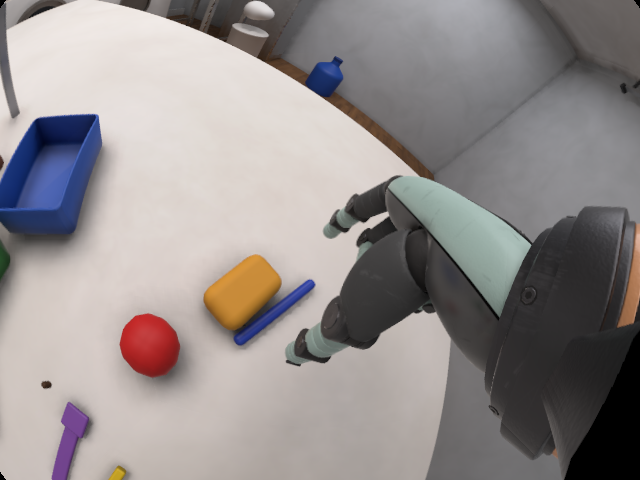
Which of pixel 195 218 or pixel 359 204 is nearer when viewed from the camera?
pixel 359 204

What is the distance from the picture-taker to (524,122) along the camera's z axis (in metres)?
1.631

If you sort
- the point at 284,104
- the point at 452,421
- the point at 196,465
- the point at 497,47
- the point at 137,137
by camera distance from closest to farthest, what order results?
the point at 196,465, the point at 137,137, the point at 284,104, the point at 452,421, the point at 497,47

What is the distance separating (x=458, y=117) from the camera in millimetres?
2217

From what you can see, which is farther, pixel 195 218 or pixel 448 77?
pixel 448 77

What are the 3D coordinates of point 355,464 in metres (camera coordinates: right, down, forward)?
(0.047, 0.296, 0.213)

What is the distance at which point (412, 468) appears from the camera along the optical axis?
23.9 centimetres

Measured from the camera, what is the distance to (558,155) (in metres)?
1.138

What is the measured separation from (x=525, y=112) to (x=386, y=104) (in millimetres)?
1679

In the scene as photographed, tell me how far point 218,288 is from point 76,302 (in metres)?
0.166

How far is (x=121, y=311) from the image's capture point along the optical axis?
174mm

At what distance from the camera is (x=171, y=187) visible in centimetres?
26.1

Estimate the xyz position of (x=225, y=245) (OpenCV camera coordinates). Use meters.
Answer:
(-0.114, 0.007, 0.271)

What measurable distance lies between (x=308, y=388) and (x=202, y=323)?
142mm

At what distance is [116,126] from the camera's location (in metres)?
0.241

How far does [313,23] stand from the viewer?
189.9 cm

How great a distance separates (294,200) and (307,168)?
3.35 inches

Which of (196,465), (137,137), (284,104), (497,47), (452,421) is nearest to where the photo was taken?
(196,465)

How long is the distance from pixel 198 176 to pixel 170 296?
0.545 ft

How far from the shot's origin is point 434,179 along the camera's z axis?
283.0 centimetres

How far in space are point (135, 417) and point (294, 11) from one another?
283.8cm

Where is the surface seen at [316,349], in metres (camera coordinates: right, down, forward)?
(-0.002, 0.054, 0.110)

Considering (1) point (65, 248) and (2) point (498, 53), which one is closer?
(1) point (65, 248)
